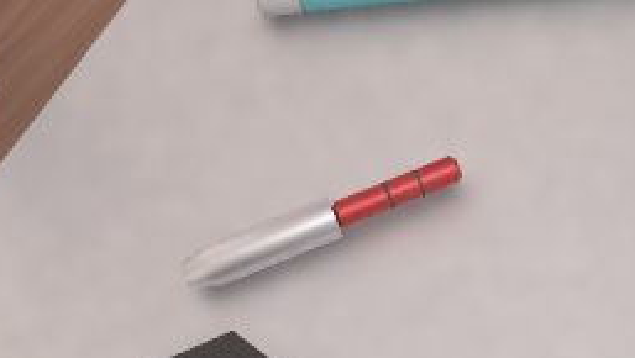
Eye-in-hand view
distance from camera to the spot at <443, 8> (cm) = 28.1
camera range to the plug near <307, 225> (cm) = 24.5
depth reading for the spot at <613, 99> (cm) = 25.5
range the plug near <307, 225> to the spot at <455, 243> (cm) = 3.3
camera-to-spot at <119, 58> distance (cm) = 29.8
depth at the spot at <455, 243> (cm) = 24.5
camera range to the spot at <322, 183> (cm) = 26.2
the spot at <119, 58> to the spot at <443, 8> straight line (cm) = 8.8
